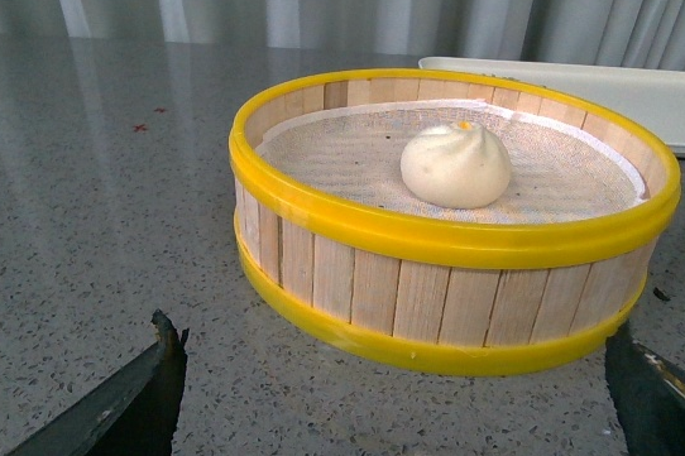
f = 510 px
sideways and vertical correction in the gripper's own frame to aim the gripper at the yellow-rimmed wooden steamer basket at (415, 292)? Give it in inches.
To line the gripper up with the yellow-rimmed wooden steamer basket at (415, 292) in its own frame, it should move 0.6 in to the right and 1.4 in down.

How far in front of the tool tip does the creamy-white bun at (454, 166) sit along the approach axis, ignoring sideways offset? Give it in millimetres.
Along where the gripper points, the separation between its tips and the creamy-white bun at (454, 166) is 160 mm.

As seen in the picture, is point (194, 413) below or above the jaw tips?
In the picture, point (194, 413) is below the jaw tips.

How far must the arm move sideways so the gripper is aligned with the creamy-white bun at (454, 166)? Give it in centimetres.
In the left-right direction, the creamy-white bun at (454, 166) is displaced from the claw by 4.5 cm to the right.

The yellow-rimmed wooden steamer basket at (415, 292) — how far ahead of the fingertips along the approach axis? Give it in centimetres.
In the pointing direction, the distance still to close between the jaws and the yellow-rimmed wooden steamer basket at (415, 292) is 7.3 cm.

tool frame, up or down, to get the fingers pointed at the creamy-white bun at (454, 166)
In the tool frame, pointing straight at the creamy-white bun at (454, 166) requires the gripper to move down.

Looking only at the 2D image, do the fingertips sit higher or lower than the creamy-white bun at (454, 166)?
The fingertips are lower in the 2D image.

